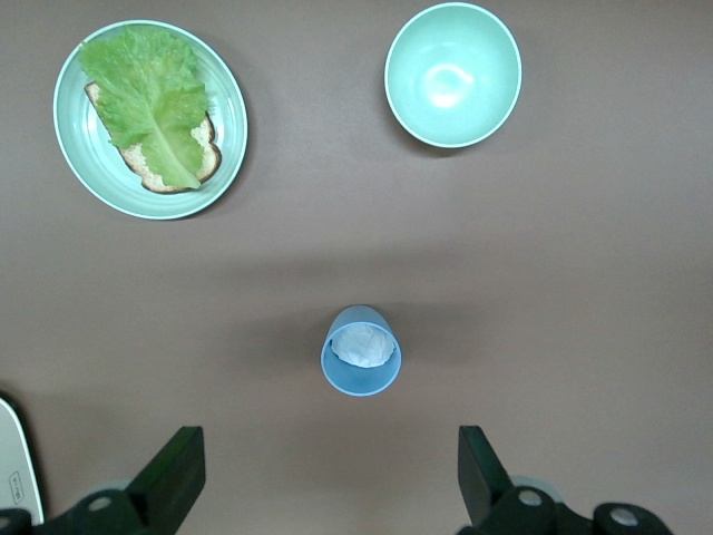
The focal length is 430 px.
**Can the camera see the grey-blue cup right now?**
Yes.

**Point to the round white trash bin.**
No round white trash bin in this image.

